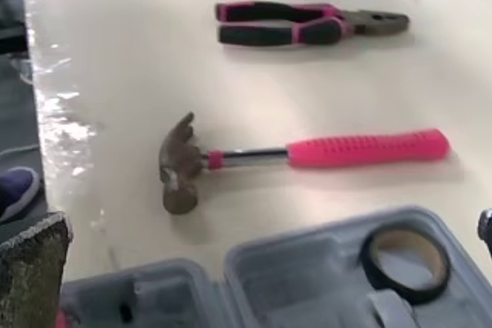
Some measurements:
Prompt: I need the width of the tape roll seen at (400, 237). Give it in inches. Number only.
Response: 1.7

